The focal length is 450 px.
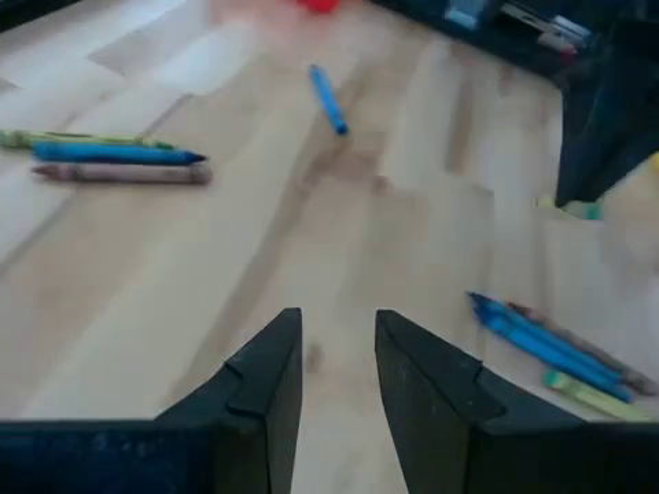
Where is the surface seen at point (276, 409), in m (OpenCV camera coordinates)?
(-0.008, 0.023, 0.063)

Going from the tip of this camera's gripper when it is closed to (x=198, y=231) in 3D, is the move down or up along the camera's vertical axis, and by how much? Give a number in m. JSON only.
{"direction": "up", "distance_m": 0.029}

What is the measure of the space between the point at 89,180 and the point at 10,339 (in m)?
0.097

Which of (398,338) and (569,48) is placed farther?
(569,48)

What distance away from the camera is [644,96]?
22.4cm

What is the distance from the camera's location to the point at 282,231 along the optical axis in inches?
9.94

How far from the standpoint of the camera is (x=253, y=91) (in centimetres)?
33.6

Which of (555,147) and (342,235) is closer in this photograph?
(342,235)

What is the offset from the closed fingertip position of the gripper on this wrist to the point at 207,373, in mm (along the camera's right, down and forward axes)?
(-55, 34, 77)

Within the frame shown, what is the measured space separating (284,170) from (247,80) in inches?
4.09

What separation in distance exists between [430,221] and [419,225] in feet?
0.037

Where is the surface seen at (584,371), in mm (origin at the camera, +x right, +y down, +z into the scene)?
(137, 67, 247)

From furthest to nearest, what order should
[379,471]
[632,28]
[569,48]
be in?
1. [569,48]
2. [632,28]
3. [379,471]

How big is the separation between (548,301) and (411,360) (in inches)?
9.39

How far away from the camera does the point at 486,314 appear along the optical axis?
254 mm

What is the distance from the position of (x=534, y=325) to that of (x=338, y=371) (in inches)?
4.78

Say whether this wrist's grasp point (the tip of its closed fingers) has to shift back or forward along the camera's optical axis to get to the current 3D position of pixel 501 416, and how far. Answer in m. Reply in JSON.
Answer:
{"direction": "back", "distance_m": 0.049}

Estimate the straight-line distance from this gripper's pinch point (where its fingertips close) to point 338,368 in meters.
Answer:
0.105

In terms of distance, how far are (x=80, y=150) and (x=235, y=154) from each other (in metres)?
0.090

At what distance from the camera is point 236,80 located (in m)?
0.339

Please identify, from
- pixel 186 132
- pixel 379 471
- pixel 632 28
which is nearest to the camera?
pixel 379 471

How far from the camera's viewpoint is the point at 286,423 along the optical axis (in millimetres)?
73

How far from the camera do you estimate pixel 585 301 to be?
0.298 m

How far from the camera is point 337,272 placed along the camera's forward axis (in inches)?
9.67

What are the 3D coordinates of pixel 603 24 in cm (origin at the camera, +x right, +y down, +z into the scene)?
(13.8, -11.3, 23.4)

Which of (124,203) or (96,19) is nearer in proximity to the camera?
(124,203)

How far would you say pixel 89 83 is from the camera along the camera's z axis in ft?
0.929
